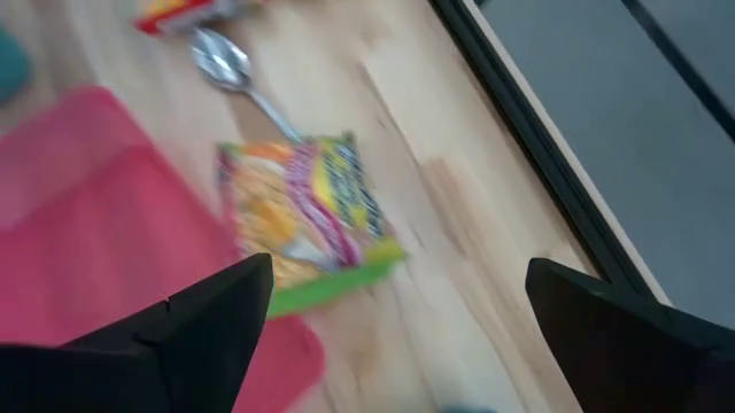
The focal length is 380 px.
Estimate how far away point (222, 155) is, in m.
0.28
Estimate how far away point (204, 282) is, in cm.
8.4
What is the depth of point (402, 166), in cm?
33.1
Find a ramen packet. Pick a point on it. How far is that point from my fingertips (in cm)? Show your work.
Where the fingertips would meet: pixel (404, 272), depth ≈ 10.9 cm
Ramen packet: pixel (304, 217), depth ≈ 24.2 cm
Forward = object depth - fingertip depth = 24.2 - 10.9 = 13.3 cm
Right of the fingertips ≈ -5.1 cm
Down from the fingertips ≈ -1.3 cm
Total distance = √(forward² + right² + down²) = √(13.3² + (-5.1)² + (-1.3)²) = 14.3 cm
